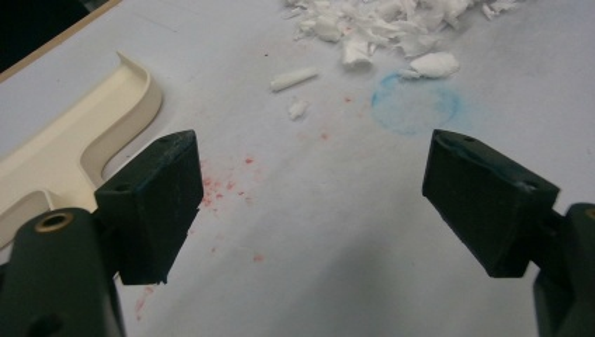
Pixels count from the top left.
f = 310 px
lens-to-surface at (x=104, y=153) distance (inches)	8.0
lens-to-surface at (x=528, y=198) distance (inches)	2.6
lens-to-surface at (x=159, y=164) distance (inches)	3.1
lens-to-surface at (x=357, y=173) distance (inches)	6.1
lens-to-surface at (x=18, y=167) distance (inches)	9.1
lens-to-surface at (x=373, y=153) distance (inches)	6.2
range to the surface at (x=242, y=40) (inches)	9.9
